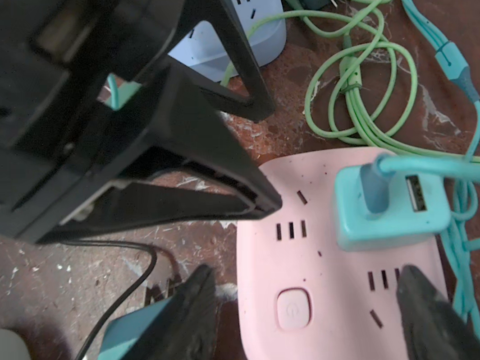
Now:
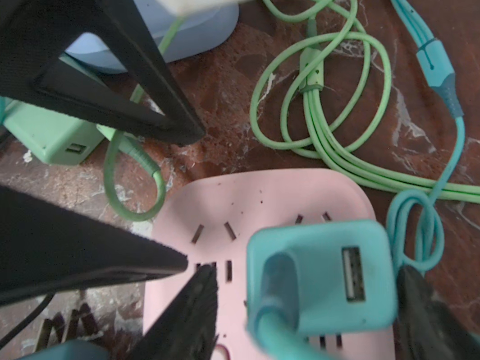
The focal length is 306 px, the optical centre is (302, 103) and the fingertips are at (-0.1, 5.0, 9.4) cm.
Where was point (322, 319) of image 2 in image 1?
[395, 223]
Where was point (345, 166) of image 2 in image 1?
[387, 147]
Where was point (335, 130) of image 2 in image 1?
[375, 120]
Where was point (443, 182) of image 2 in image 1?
[470, 155]
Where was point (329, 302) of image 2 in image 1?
[399, 212]
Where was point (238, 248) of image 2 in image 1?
[310, 209]
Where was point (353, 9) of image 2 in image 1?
[380, 24]
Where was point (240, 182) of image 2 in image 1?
[307, 156]
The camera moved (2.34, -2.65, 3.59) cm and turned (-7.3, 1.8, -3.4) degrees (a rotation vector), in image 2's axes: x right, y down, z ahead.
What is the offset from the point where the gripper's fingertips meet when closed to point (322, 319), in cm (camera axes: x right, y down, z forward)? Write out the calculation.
Same point in image 1: (395, 223)
Lens distortion: small
With the camera's turn undone = (395, 223) rotated by (7.3, -1.8, 3.4) degrees = (375, 184)
Disparity in y = 184 − 319 = -135 px
Pixels from centre = 184 − 103 = 81 px
Depth = (focal length × move down − pixels from centre × move ahead) ÷ disparity = (306 × (-2.65) − 81 × 3.59) ÷ (-135) = (-810.9 − 290.79) ÷ (-135) = -1101.69 ÷ (-135) = 8.2 cm
Right of the camera ≈ 0.5 cm
Down from the camera ≈ 5.4 cm
Offset = (right, down, depth) − fingertips = (0.5, 5.4, 8.2) − (-0.1, 5.0, 9.4) = (0.6, 0.4, -1.2) cm
If I closed now, would that point be between the fingertips? yes
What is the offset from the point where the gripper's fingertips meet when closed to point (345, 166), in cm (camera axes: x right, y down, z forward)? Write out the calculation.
Same point in image 1: (387, 147)
Lens distortion: small
With the camera's turn undone = (387, 147) rotated by (7.3, -1.8, 3.4) degrees = (374, 112)
Disparity in y = 112 − 166 = -54 px
Pixels from centre = 112 − 103 = 9 px
Depth = (focal length × move down − pixels from centre × move ahead) ÷ disparity = (306 × (-2.65) − 9 × 3.59) ÷ (-54) = (-810.9 − 32.31) ÷ (-54) = -843.21 ÷ (-54) = 15.6 cm
Right of the camera ≈ 2.2 cm
Down from the camera ≈ 3.0 cm
Offset = (right, down, depth) − fingertips = (2.2, 3.0, 15.6) − (-0.1, 5.0, 9.4) = (2.3, -2.0, 6.2) cm
If I closed now, would that point be between the fingertips? no
